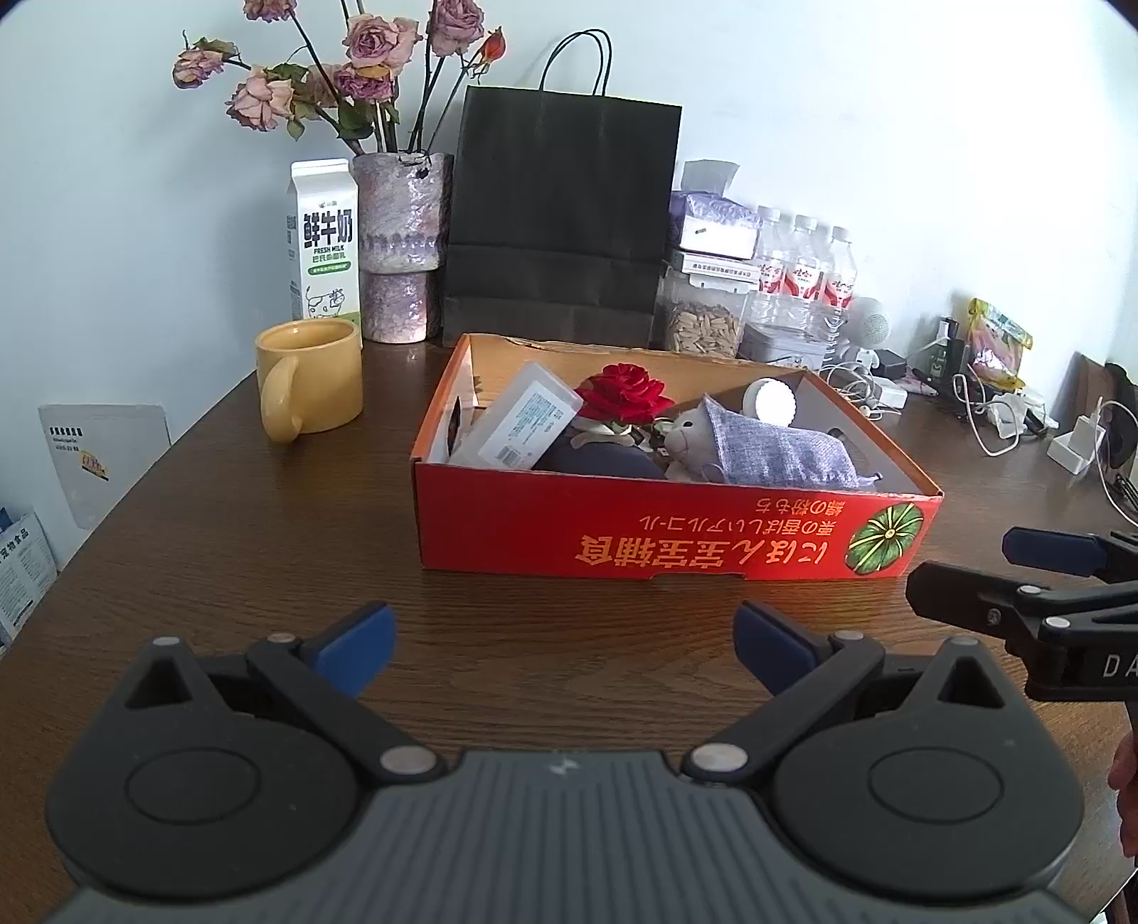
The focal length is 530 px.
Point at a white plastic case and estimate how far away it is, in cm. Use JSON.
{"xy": [525, 424], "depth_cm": 31.0}
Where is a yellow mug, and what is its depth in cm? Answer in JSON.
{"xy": [314, 384], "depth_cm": 39.2}
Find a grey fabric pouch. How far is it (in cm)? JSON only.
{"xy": [784, 447], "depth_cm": 32.6}
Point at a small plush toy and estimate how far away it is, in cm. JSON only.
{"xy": [686, 433], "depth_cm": 36.9}
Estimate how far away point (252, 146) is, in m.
0.560
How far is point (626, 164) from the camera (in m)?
0.532
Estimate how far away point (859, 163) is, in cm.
61.1
